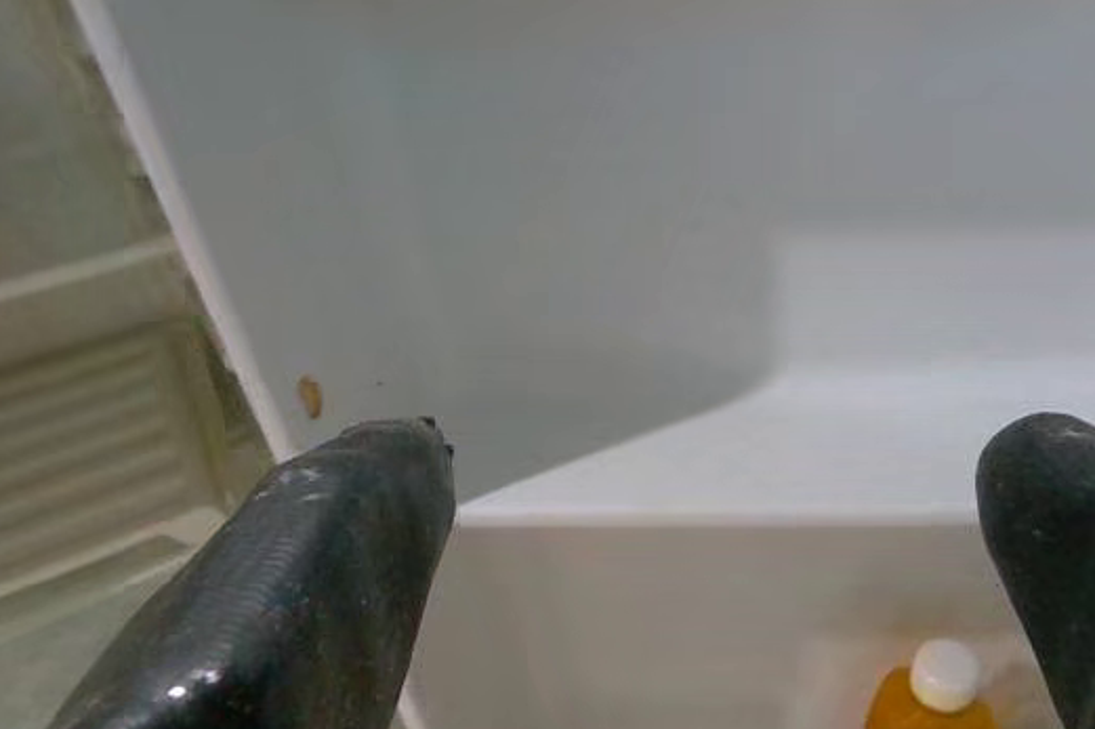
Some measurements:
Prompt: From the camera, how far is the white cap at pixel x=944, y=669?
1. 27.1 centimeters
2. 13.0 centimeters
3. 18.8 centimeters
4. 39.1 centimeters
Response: 4. 39.1 centimeters

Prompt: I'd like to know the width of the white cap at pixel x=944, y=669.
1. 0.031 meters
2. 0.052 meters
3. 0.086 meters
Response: 1. 0.031 meters

